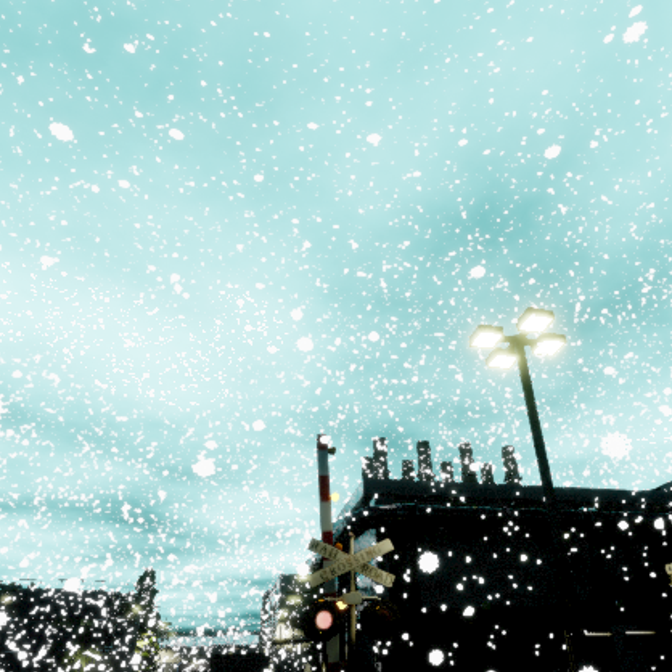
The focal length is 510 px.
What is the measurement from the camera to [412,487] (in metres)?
24.4

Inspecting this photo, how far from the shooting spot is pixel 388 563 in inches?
894

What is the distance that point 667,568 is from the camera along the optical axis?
9.33m

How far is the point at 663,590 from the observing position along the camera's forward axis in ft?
74.9

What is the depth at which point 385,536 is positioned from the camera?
23.3 meters

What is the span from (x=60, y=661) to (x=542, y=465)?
64.7 m

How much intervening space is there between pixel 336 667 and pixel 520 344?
843cm

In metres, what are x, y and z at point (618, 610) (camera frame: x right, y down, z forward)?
(14.15, 13.76, 23.26)

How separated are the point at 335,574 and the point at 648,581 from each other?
2218 cm

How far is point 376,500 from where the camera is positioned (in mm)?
24301

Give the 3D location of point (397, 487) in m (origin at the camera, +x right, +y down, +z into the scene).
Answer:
(3.15, 7.55, 24.31)

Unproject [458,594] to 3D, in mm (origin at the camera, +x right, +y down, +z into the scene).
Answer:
(5912, 12312, 22855)

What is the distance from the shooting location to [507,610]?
22763 mm

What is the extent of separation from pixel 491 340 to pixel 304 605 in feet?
226

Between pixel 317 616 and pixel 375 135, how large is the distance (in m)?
8.85

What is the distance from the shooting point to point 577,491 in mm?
25828

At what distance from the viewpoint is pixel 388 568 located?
22580 millimetres

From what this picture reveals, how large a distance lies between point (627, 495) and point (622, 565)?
3.69 m
